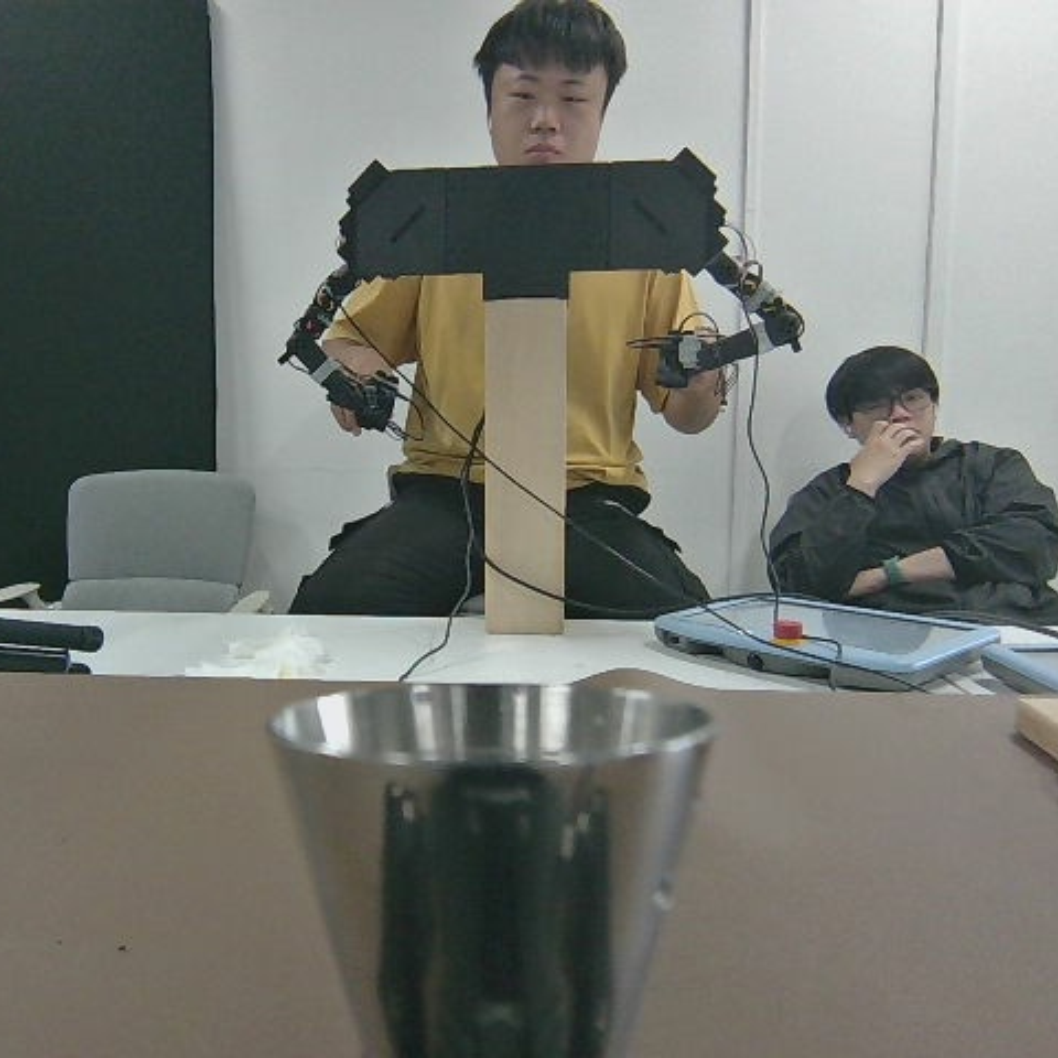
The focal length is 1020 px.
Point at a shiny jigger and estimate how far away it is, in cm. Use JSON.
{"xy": [492, 827], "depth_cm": 18.8}
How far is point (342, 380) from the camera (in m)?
1.46
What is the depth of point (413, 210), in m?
1.18
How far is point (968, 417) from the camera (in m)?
2.39
